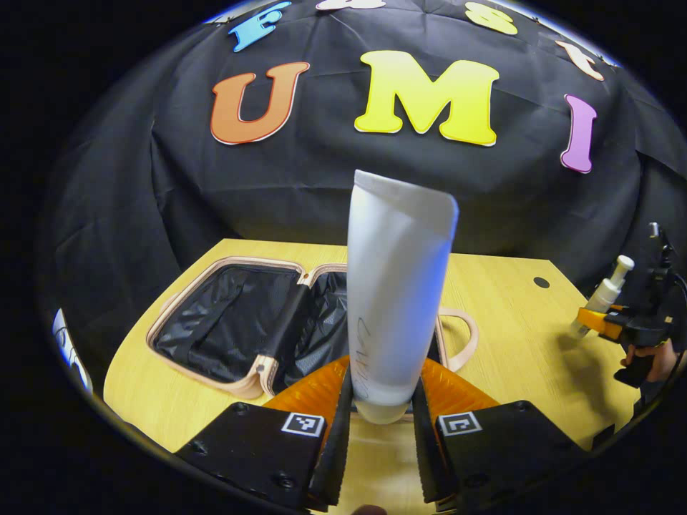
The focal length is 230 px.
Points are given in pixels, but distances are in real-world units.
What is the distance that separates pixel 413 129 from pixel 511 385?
60.5 centimetres

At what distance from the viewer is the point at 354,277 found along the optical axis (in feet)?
0.243

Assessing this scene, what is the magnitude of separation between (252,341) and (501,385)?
1.273ft

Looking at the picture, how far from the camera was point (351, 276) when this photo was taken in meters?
0.076

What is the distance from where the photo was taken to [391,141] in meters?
0.446

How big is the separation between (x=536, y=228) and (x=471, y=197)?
255 mm

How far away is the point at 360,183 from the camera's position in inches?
2.61

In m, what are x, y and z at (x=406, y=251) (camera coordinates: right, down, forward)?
(0.017, -0.002, 0.059)

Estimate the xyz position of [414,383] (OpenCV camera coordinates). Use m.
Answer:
(0.031, 0.069, 0.089)

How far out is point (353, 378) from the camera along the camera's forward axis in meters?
0.098

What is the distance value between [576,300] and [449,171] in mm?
536

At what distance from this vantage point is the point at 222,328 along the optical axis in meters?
0.321

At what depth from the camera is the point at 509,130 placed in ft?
1.173

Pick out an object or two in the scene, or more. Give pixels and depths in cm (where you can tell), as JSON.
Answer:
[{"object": "white tube", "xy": [395, 286], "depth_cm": 6.3}, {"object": "pump bottle", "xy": [602, 297]}]

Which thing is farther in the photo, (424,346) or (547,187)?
(547,187)

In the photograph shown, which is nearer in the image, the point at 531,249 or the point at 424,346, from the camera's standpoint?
the point at 424,346

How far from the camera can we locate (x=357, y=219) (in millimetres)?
68

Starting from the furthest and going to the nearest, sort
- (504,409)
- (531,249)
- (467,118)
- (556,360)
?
(531,249), (467,118), (556,360), (504,409)
